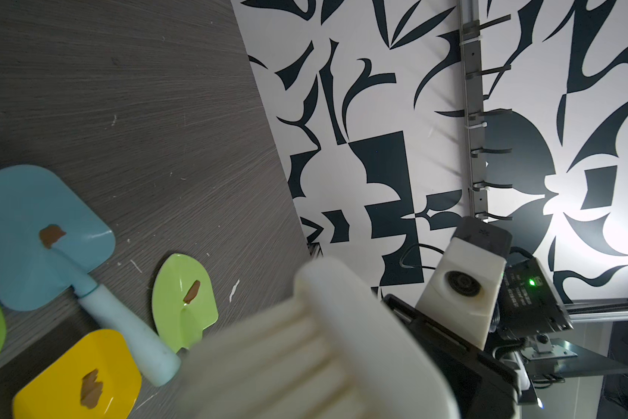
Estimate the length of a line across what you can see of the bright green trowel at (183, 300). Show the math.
True size ≈ 7.1 cm
Edges: (152, 308), (213, 294)
Apparent size = √((213 - 152)² + (308 - 294)²) = 63 px
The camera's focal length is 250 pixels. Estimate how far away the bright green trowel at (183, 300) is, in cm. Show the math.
Distance from the camera = focal length × true size / apparent size = 250 × 7.1 / 63 = 28.2 cm
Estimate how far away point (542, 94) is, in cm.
52.1
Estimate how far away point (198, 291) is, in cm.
30.6
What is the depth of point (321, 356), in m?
0.076
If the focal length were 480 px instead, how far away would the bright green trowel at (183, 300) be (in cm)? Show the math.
Distance from the camera = focal length × true size / apparent size = 480 × 7.1 / 63 = 54.1 cm
